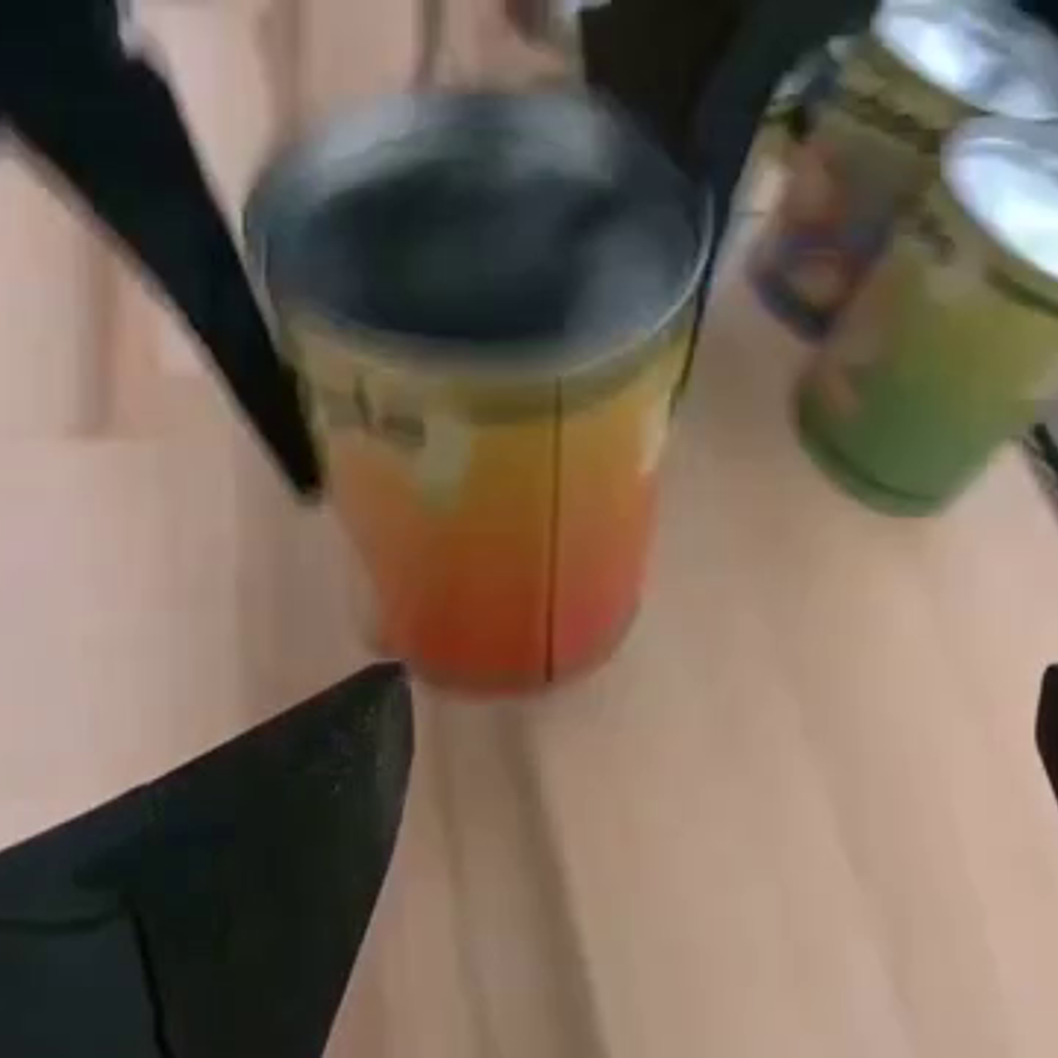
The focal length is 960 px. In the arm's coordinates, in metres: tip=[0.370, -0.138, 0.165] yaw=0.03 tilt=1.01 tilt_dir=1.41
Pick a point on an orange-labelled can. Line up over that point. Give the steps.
Orange-labelled can: at (489, 412)
Spot straight below the gripper: (507, 981)
Error right in the picture ~ -0.033 m
Error up in the picture ~ 0.045 m
Picture right, in the arm's axes = (cos(yaw), sin(yaw)) = (cos(0.03), sin(0.03)) = (1.000, 0.030)
Picture up, in the arm's axes = (-sin(yaw), cos(yaw)) = (-0.030, 1.000)
Move = error right * picture right + error up * picture up = -0.033 * (1.000, 0.030) + 0.045 * (-0.030, 1.000) = (-0.034, 0.044) m
New position = tip + move = (0.370, -0.138) + (-0.034, 0.044) = (0.336, -0.094) m
Distance to move = sqrt((-0.034)**2 + 0.044**2) = 0.056 m
Lined up to begin with (within 0.02 m)? 0.056 >= 0.02, so no
